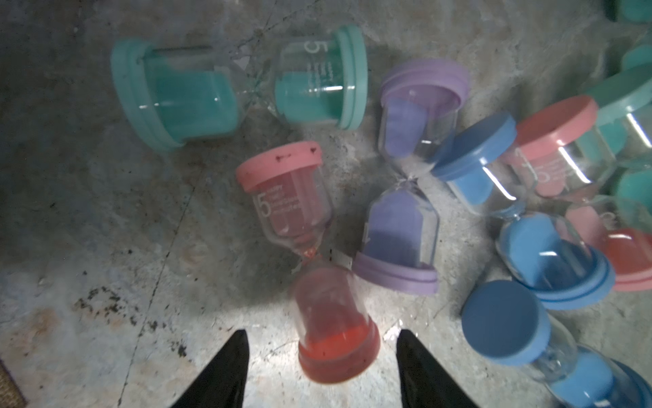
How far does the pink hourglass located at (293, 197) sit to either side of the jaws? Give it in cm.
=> 1.3 centimetres to the left
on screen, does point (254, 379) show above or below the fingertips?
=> below
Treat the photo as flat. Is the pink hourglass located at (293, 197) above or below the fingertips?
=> above
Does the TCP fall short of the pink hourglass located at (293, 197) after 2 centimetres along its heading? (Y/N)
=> Y
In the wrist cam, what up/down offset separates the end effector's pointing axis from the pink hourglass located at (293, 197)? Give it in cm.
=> 4.5 centimetres up
